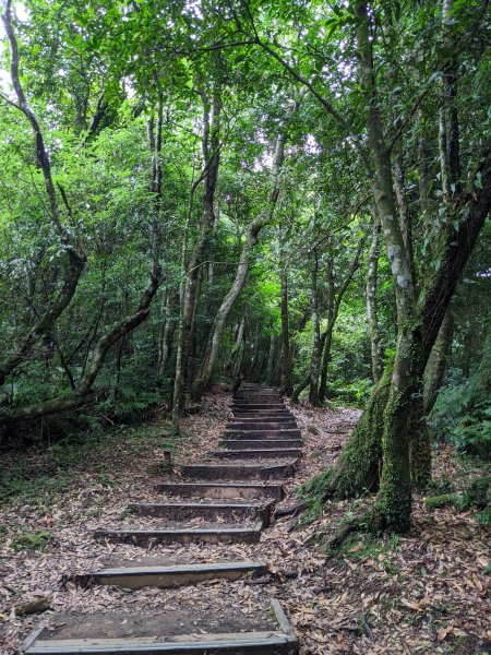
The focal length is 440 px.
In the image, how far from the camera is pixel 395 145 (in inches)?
227

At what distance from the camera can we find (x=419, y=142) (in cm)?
646

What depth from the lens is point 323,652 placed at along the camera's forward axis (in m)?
3.36

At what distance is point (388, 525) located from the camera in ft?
14.8

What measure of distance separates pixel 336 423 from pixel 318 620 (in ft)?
30.4

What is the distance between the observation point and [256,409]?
14.0 meters

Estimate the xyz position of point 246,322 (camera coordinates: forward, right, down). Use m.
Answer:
(22.77, 0.03, -0.25)

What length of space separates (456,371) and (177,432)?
620 centimetres

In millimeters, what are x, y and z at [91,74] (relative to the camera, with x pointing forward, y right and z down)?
(9578, -3368, -5510)

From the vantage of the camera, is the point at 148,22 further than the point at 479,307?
No

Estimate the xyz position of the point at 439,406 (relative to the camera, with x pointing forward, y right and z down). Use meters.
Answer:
(7.49, 3.30, 1.35)

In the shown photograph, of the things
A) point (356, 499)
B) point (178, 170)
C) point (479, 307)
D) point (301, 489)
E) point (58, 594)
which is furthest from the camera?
point (178, 170)

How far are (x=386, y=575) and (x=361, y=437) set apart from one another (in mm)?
1811

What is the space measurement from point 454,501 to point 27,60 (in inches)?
518

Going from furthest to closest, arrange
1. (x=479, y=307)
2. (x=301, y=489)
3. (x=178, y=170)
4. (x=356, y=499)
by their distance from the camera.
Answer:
(x=178, y=170), (x=479, y=307), (x=301, y=489), (x=356, y=499)

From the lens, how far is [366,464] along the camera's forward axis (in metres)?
5.48

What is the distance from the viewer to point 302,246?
7.31m

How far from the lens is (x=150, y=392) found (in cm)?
1188

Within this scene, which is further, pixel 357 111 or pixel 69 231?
pixel 69 231

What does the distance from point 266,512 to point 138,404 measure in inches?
197

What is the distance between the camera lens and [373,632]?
11.5ft

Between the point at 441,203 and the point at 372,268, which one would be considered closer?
the point at 441,203

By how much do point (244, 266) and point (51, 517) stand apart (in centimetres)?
1024
